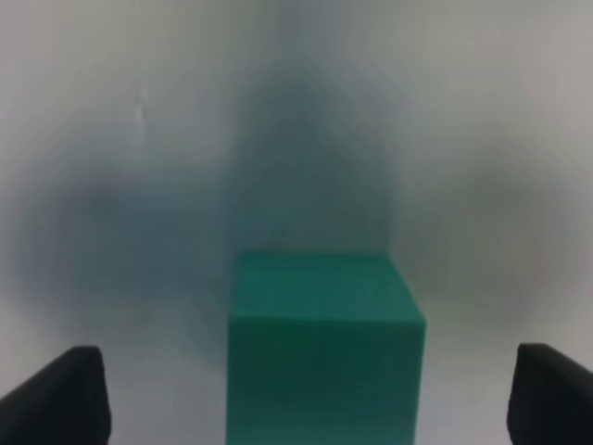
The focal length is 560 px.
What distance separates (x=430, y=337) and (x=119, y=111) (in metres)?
0.11

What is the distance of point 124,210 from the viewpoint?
0.520 feet

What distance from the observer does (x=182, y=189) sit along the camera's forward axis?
15.7 cm

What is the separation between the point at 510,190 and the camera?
15.9 centimetres

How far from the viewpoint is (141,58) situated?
0.486 ft

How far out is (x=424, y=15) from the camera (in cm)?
14.7

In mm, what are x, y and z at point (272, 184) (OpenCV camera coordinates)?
(-6, -10, 157)

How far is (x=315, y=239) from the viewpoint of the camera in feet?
0.53

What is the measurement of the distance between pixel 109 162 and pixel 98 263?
30 millimetres

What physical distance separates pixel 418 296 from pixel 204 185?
7.0 centimetres

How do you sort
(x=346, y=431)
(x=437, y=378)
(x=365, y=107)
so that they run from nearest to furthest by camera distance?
1. (x=346, y=431)
2. (x=365, y=107)
3. (x=437, y=378)

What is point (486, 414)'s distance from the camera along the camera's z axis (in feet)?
0.58

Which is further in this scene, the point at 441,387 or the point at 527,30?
the point at 441,387

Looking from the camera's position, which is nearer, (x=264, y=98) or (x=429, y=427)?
(x=264, y=98)

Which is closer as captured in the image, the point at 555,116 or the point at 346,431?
the point at 346,431

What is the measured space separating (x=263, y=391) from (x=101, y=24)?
0.329 feet

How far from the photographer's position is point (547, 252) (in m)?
0.16

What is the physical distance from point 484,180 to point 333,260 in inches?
1.88

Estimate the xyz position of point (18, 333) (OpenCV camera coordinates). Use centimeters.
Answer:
(-8.1, 3.3, 16.7)

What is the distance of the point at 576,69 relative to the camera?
0.15 metres

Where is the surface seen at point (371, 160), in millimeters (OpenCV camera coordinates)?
(21, -16, 156)

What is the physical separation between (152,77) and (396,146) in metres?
0.07

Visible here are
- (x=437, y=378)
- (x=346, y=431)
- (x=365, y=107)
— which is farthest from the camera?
(x=437, y=378)
